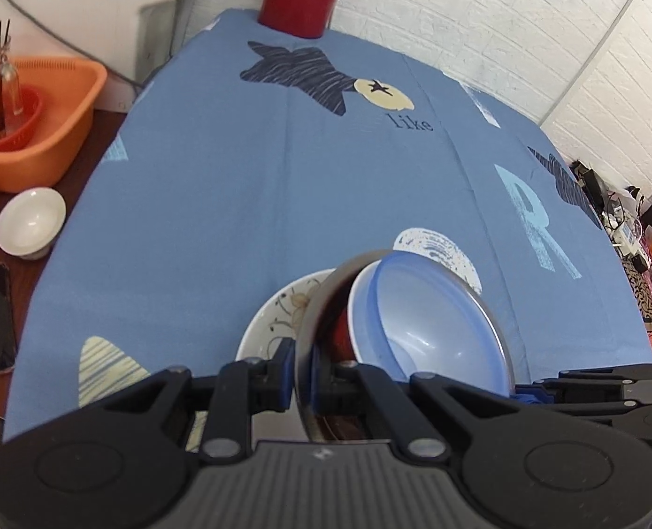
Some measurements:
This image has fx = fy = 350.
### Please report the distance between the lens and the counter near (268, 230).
~0.280 m

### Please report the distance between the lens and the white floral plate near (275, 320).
~0.197 m

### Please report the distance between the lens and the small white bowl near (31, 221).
~0.351 m

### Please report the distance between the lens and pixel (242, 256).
~0.259 m

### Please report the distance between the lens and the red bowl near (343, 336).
~0.142 m

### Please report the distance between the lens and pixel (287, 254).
~0.274 m

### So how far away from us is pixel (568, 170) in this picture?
~0.697 m

